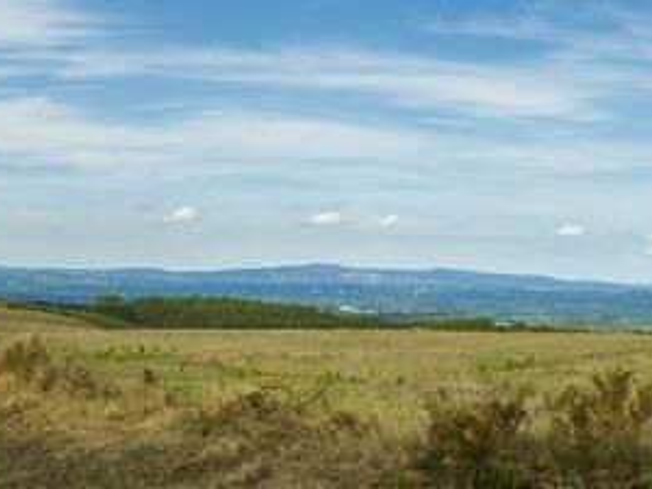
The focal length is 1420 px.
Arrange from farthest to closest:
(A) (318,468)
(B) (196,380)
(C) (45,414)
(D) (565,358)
(D) (565,358), (B) (196,380), (C) (45,414), (A) (318,468)

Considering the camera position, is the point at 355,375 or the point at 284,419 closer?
the point at 284,419

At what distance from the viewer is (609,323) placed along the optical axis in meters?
13.5

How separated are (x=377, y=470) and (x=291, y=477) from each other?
1.22m

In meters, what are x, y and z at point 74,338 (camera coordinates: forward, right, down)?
(61.25, -10.81, 4.04)

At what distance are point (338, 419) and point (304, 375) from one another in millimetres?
13901

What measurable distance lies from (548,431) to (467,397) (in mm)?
4456

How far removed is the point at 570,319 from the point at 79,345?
3602 cm

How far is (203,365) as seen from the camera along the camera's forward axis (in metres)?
33.2

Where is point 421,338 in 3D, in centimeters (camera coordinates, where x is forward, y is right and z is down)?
(5722, 383, 379)

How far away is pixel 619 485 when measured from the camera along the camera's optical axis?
963 cm

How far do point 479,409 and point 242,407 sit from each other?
4.83m

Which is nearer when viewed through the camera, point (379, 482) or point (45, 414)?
point (379, 482)

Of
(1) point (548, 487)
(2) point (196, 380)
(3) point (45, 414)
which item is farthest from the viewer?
(2) point (196, 380)

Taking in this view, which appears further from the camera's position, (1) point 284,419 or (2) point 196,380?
(2) point 196,380

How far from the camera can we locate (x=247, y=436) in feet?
48.3

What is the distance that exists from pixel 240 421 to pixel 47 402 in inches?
278

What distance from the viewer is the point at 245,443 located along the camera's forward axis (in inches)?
572

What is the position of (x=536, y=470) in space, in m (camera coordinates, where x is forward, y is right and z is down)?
(10.42, 1.54, 1.66)

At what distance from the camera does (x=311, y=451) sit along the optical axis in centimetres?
1329

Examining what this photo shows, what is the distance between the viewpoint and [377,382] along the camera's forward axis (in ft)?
79.3

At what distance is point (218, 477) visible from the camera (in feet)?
46.1

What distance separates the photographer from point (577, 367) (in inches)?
1105
